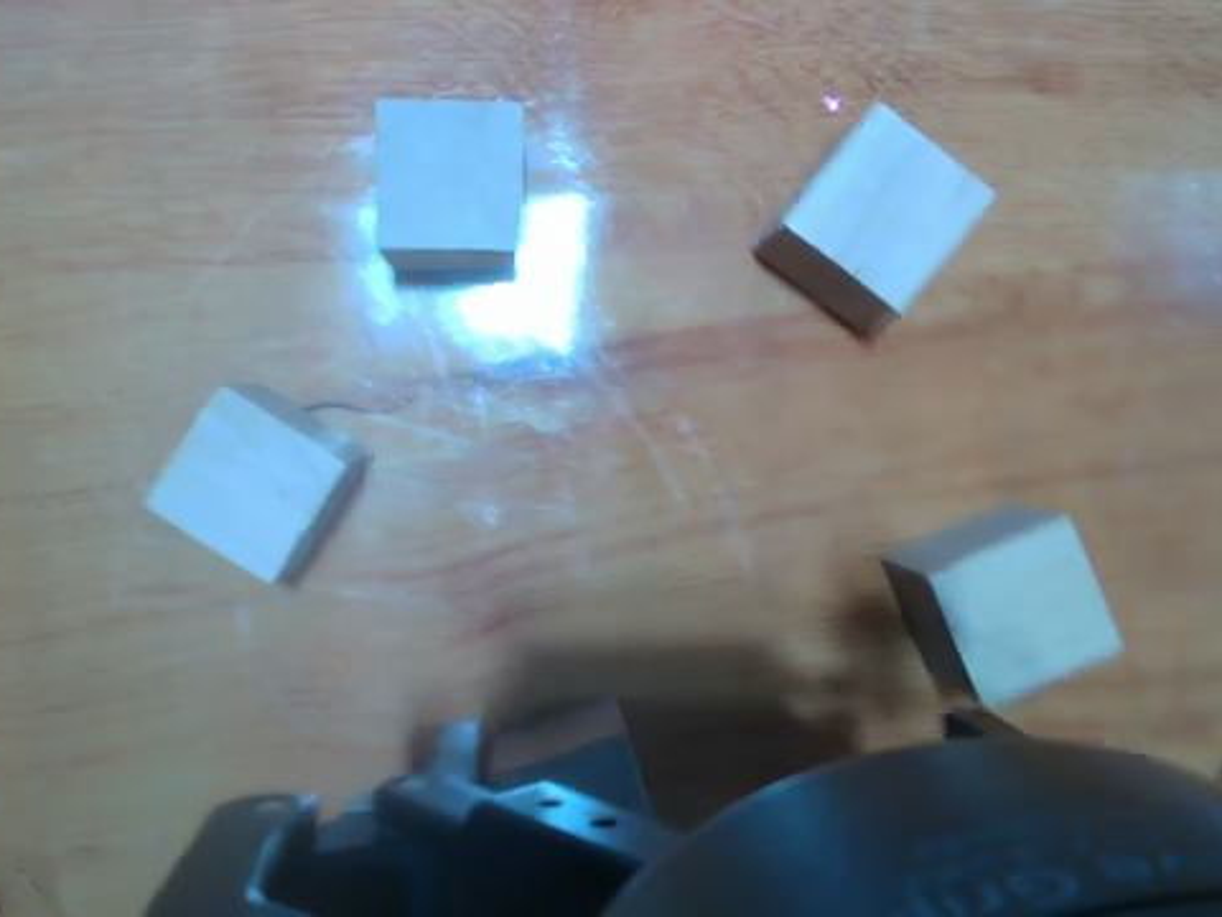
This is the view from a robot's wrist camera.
**will need to grip the cube at 887,212, how wide is it
Reply in plain English.**
roughly 6.5 cm

**Could you tell me how far apart the cube at 887,212 and the block at 999,597 really are? Reply in plain English.**
Looks like 13.1 cm.

**Does the block at 999,597 fit in 10 cm of space side to side? Answer yes or no.**
Yes.

**Checking: how far is the cube at 887,212 from my camera right now? Reply in plain English.**
37.7 cm from the camera.

**From this vantage point, how far off is the block at 999,597? Reply in plain English.**
Depth: 38.0 cm.

